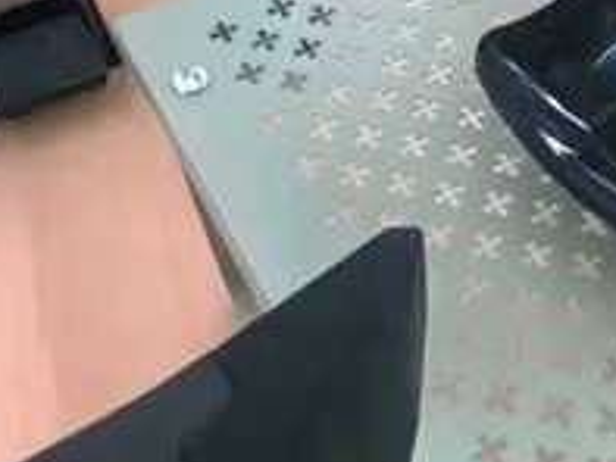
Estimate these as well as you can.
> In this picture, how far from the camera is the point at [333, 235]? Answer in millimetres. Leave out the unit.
234
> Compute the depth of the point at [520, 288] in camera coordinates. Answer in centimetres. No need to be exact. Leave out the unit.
22
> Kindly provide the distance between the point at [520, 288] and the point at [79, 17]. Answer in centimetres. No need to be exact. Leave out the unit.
31
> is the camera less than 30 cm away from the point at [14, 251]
no
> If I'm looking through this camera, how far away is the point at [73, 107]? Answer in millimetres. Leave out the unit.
462
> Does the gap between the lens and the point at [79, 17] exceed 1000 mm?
no
